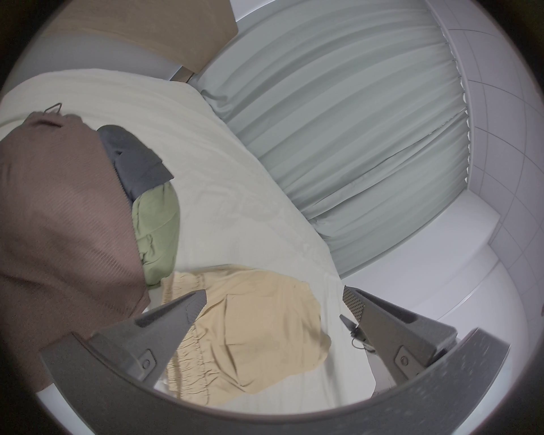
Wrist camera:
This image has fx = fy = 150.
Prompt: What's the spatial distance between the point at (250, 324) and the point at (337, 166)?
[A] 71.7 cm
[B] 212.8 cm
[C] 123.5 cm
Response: [C]

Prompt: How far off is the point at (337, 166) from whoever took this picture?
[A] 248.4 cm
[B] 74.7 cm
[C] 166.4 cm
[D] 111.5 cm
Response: [D]

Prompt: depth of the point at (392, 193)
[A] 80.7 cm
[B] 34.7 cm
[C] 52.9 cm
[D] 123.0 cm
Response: [D]

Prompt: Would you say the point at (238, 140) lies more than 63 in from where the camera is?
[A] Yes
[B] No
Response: [B]

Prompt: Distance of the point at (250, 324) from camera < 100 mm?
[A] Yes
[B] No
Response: [B]

